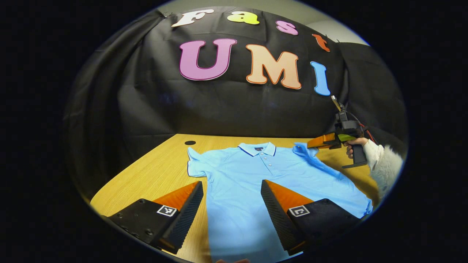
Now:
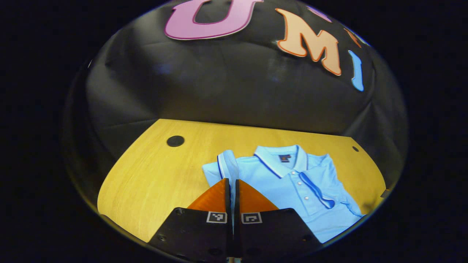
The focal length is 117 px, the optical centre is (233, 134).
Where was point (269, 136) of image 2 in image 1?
[250, 139]
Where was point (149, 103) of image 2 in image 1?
[171, 122]
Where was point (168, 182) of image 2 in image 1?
[187, 157]
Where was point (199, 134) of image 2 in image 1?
[204, 139]
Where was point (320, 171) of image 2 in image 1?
[285, 154]
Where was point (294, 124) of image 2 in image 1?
[270, 131]
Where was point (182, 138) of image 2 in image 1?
[194, 141]
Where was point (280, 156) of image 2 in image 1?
[255, 148]
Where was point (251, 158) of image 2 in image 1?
[235, 148]
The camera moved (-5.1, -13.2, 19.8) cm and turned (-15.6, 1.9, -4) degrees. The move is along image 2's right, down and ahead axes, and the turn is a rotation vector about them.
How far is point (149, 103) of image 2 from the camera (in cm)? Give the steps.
Match in image 1: (171, 122)
Lens distortion: too large to triangulate
Depth ≈ 34.5 cm
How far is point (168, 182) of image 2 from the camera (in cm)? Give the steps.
Match in image 1: (187, 157)
Lens distortion: too large to triangulate
Depth ≈ 18.6 cm
